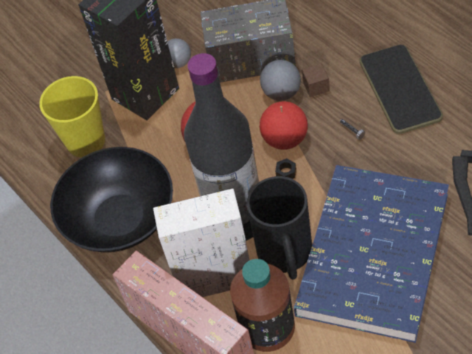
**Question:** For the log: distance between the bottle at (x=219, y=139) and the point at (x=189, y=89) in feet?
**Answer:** About 1.1 feet.

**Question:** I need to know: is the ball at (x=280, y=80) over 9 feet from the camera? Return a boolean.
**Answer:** False

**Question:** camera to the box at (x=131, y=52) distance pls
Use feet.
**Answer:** About 4.2 feet.

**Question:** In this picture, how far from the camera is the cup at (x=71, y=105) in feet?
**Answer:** About 4.4 feet.

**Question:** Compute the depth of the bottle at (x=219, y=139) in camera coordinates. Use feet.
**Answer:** About 3.6 feet.

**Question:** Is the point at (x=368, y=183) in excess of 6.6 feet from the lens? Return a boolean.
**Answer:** False

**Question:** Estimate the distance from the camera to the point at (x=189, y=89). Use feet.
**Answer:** About 4.6 feet.

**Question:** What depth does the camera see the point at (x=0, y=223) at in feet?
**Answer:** About 7.3 feet.

